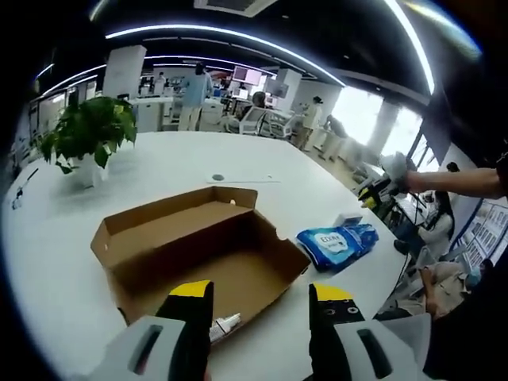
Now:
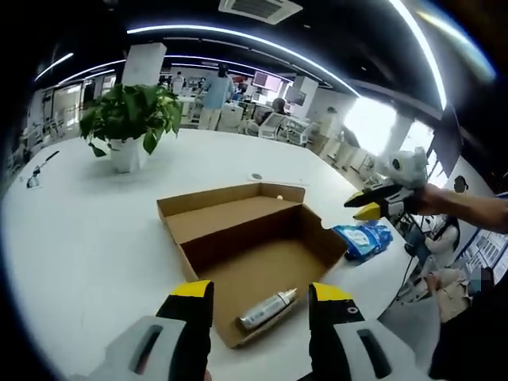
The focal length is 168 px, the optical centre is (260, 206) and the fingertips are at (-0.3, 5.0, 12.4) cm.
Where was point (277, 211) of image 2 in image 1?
[223, 220]
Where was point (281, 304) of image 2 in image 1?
[220, 331]
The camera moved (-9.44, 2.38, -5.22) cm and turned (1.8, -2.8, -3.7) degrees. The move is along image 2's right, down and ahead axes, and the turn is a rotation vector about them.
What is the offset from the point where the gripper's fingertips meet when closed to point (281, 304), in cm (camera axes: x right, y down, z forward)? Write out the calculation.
In image 1: (220, 331)
Lens distortion: too large to triangulate
Estimated depth ≈ 23.6 cm
Right of the camera ≈ 3.3 cm
Down from the camera ≈ 15.9 cm
From the fingertips = (right, down, depth) - fingertips = (3.3, 15.9, 23.6) - (-0.3, 5.0, 12.4) = (3.6, 10.9, 11.2) cm
Would closing now pinch that exact spot? no
